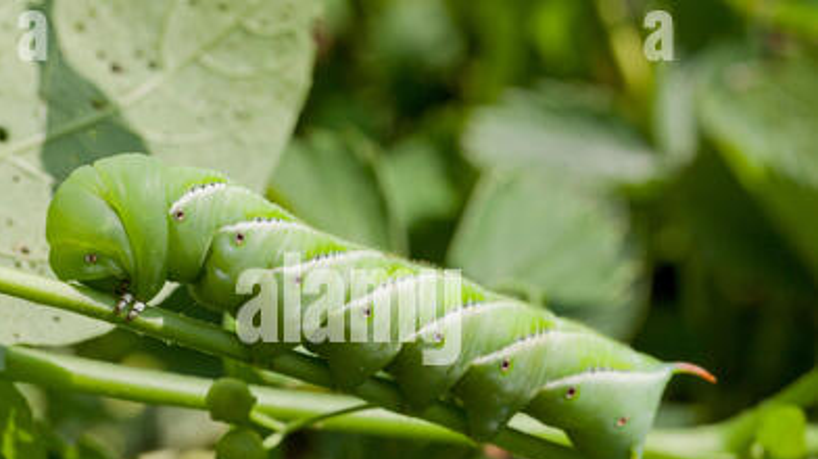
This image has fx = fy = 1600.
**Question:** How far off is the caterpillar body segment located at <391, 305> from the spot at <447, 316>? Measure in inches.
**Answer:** 0.3 inches

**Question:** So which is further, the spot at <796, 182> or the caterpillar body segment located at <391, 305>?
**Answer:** the spot at <796, 182>

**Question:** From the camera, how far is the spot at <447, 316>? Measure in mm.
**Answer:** 181 millimeters

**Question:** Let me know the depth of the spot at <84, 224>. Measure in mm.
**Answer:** 165 millimeters

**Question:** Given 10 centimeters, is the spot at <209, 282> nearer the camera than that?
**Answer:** no

